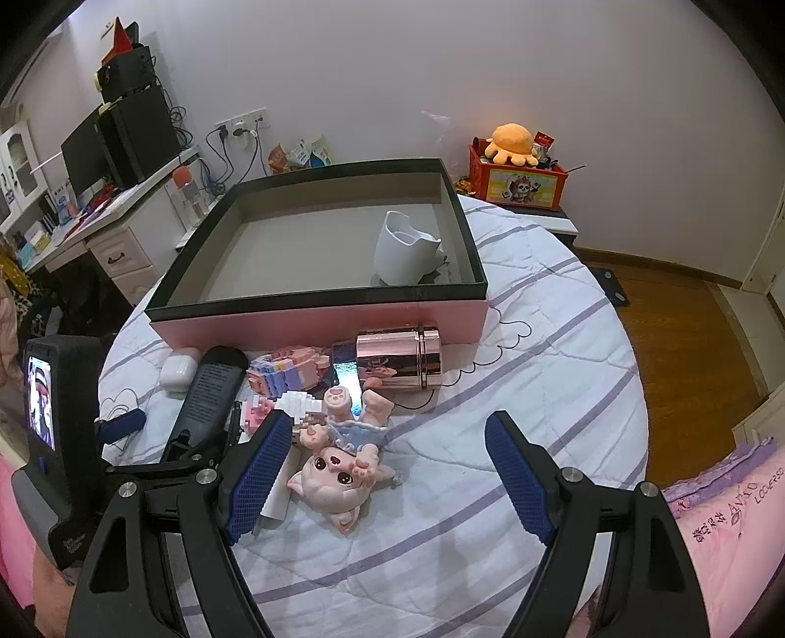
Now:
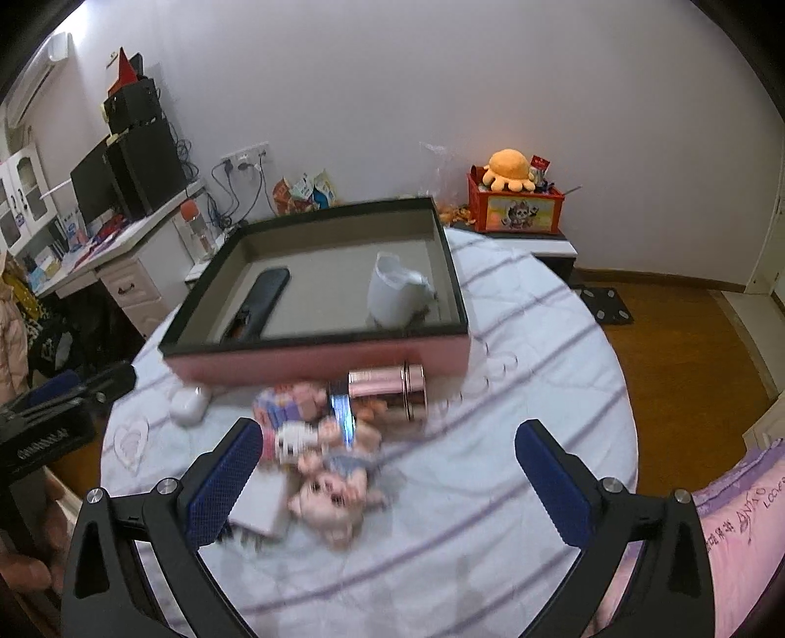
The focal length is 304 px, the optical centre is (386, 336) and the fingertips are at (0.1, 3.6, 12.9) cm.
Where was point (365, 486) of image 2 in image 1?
[376, 462]
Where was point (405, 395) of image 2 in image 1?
[419, 358]
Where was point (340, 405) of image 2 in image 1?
[344, 371]
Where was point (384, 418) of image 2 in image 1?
[394, 386]
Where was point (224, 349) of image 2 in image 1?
[217, 310]
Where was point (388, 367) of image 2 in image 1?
[400, 329]
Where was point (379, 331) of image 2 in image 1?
[390, 288]
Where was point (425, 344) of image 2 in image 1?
[439, 306]
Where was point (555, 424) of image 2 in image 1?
[575, 395]
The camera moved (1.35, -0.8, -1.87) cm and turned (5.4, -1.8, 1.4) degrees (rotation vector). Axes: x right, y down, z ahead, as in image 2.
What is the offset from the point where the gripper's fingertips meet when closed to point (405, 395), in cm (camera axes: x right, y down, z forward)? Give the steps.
In image 1: (419, 358)
Lens distortion: small
With the camera's turn undone = (419, 358) rotated by (-5.4, 1.8, -1.4) degrees = (430, 386)
Shift in x = 430 - 405 = 25 px
Pixels from centre = 430 - 386 = 44 px
Depth = (focal length × move right - pixels from centre × move ahead) / shift = (304 × 1.35 - 44 × (-1.87)) / 25 = (410.4 - (-82.28)) / 25 = 492.68 / 25 = 19.7 cm
Right of the camera = (x - centre x) × depth / focal length = (405 - 386) × 19.7 / 304 = 1.2 cm
Down from the camera = (y - centre y) × depth / focal length = (395 - 336) × 19.7 / 304 = 3.8 cm
Offset = (right, down, depth) - fingertips = (1.2, 3.8, 19.7) - (0.1, 3.6, 12.9) = (1.1, 0.2, 6.8) cm
Would the fingertips close on that exact spot? no
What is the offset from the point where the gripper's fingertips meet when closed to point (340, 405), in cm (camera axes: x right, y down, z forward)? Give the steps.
In image 1: (344, 371)
Lens distortion: too large to triangulate
Depth by eye ≈ 22.3 cm
Right of the camera ≈ -3.5 cm
Down from the camera ≈ 5.2 cm
Offset = (right, down, depth) - fingertips = (-3.5, 5.2, 22.3) - (0.1, 3.6, 12.9) = (-3.6, 1.6, 9.4) cm
Would the fingertips close on that exact spot? no
